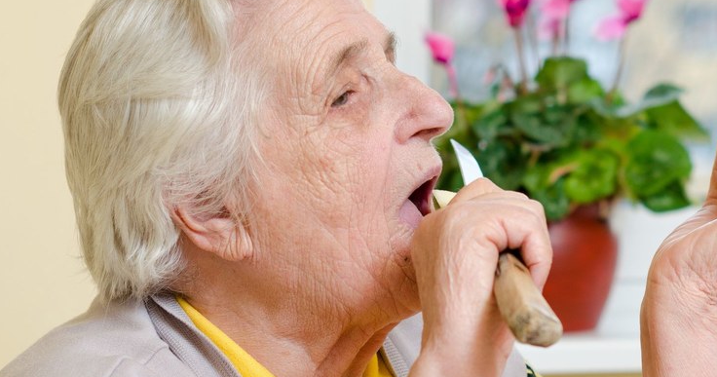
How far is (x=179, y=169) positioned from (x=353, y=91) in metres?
0.17

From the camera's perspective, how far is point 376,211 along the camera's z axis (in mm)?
1043

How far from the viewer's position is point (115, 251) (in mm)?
1076

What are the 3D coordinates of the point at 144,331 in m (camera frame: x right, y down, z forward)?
(-0.19, 0.12, 1.05)

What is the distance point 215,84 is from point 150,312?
23 centimetres

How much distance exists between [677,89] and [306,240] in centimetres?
95

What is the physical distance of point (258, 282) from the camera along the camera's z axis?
1.08 meters

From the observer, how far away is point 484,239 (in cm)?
92

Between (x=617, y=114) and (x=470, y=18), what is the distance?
0.42m

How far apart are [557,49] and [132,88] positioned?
1.03 metres

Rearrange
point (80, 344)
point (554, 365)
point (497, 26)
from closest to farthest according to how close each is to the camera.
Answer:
point (80, 344) < point (554, 365) < point (497, 26)

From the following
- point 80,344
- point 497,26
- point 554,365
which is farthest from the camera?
point 497,26

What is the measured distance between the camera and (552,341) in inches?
30.3

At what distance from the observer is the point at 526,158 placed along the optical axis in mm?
1810

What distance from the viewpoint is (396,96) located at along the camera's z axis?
1.06 m

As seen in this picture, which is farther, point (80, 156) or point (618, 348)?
point (618, 348)

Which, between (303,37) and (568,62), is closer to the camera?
(303,37)

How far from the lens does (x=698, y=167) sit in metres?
2.14

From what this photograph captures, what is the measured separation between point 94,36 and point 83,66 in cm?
3

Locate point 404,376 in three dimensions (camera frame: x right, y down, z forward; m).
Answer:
(0.05, 0.19, 1.22)

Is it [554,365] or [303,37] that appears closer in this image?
[303,37]

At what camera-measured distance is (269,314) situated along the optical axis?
1.09 meters

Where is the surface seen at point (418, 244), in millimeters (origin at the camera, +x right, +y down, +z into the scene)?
(50, 46, 985)
